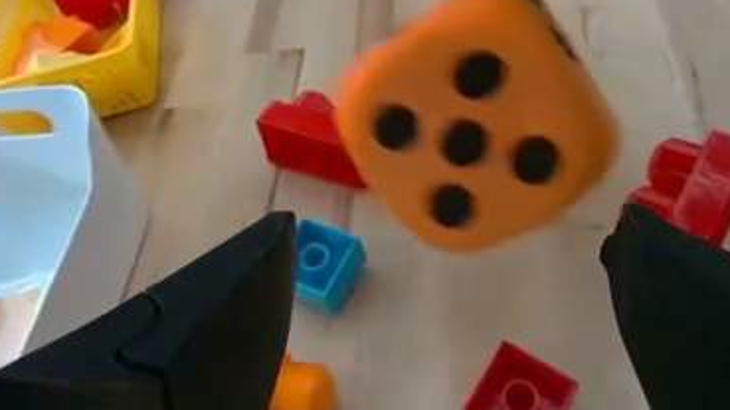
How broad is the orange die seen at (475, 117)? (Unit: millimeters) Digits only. 77
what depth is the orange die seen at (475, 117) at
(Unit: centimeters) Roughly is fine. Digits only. 20
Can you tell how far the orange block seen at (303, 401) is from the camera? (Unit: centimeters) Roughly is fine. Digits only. 24
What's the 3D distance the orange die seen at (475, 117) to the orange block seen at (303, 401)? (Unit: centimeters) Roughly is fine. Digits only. 13
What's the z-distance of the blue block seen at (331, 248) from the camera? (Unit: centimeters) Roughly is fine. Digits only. 29
